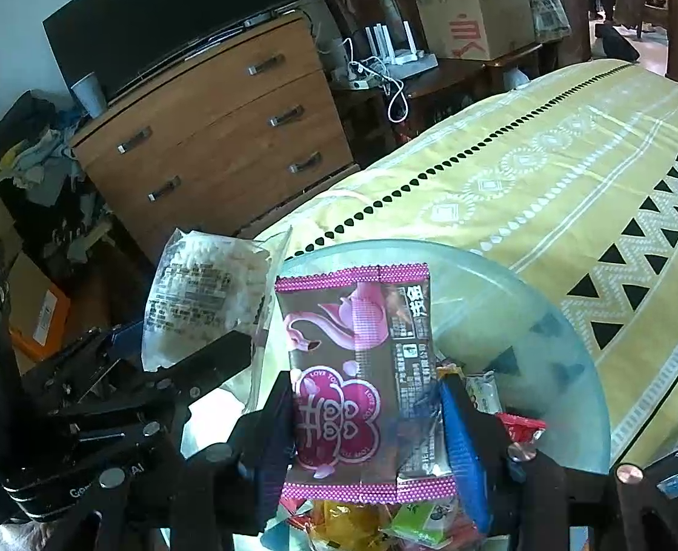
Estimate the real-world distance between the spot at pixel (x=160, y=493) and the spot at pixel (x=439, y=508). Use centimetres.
20.8
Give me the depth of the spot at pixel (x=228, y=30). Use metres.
0.920
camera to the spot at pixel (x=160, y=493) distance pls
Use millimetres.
68
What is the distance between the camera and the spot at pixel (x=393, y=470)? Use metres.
0.103
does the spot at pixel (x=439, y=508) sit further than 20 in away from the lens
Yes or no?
No
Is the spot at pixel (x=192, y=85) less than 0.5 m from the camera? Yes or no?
No
